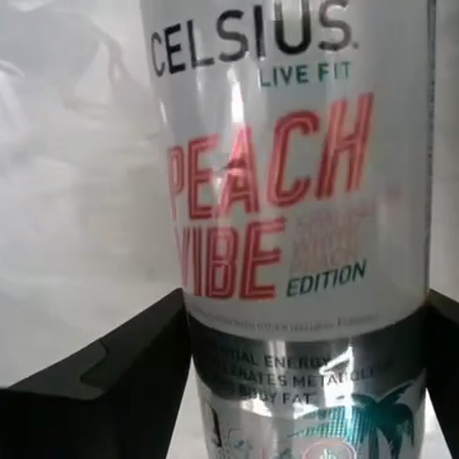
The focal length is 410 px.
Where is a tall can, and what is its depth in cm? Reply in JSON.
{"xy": [293, 77], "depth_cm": 6.5}
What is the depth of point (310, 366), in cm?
7.7
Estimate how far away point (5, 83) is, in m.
0.109
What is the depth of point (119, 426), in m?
0.062
